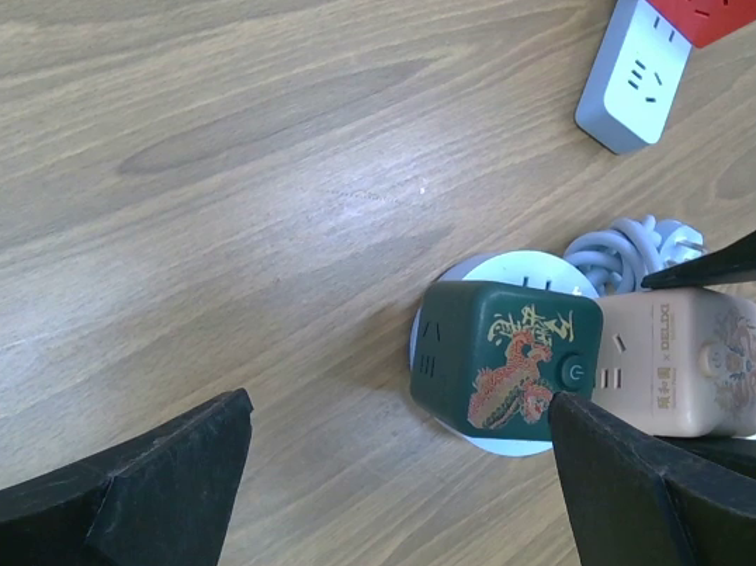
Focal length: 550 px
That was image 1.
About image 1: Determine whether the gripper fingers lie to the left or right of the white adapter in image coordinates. left
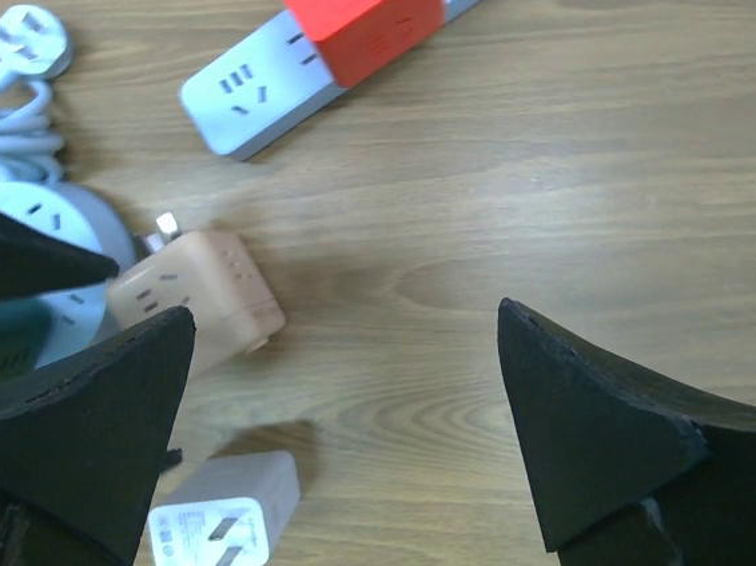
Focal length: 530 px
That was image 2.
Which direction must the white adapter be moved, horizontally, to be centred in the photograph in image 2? right
